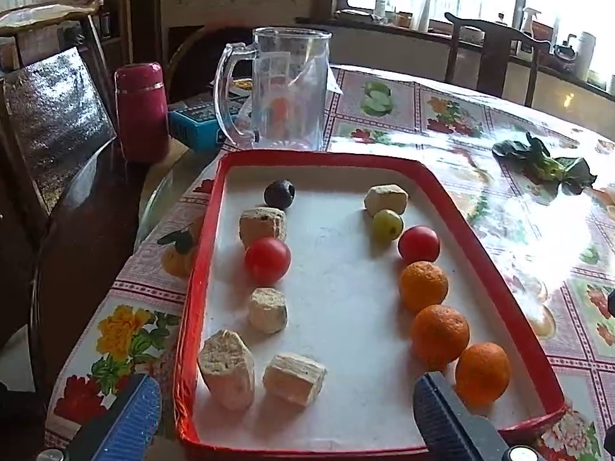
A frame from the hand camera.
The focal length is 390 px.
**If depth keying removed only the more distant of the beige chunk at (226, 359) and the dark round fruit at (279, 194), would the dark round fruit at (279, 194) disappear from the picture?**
yes

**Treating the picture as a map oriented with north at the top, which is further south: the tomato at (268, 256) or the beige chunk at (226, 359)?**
the beige chunk

